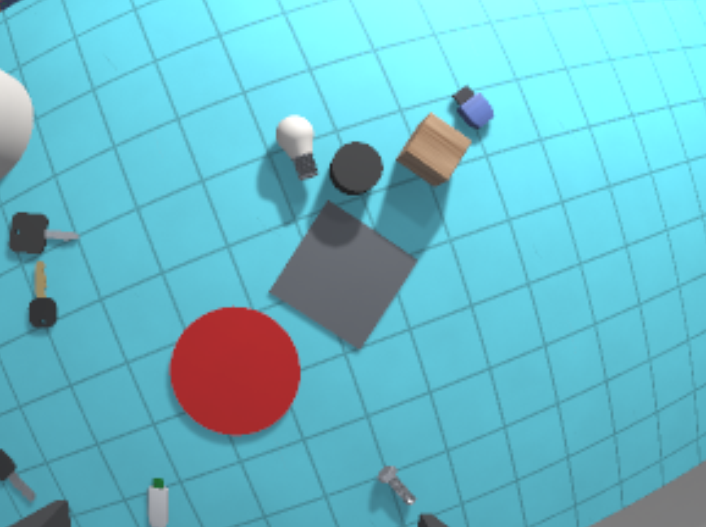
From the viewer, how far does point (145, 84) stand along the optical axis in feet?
1.062

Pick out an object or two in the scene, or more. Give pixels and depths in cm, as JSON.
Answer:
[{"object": "plug", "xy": [157, 503], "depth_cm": 32.1}, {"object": "coaster", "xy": [235, 372], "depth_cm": 32.9}, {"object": "tile", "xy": [343, 274], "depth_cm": 34.0}, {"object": "bolt", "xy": [396, 484], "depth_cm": 33.9}, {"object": "cap", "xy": [355, 169], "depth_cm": 32.1}, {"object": "bulb", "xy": [299, 145], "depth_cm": 31.8}]

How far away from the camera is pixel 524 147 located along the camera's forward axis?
35.9 centimetres

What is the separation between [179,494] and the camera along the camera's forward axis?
1.076ft

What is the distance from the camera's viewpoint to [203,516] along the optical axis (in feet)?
1.084

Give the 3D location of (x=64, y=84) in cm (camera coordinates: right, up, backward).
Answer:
(-19.1, 13.3, -31.5)

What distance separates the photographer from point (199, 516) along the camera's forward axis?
33.0cm

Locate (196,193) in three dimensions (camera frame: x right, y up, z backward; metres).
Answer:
(-0.099, 0.047, -0.329)

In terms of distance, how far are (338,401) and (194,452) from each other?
10.5 cm

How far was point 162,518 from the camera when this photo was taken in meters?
0.321

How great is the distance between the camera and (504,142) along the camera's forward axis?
0.357 metres

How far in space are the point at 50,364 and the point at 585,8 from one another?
19.03 inches

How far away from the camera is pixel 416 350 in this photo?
350 mm
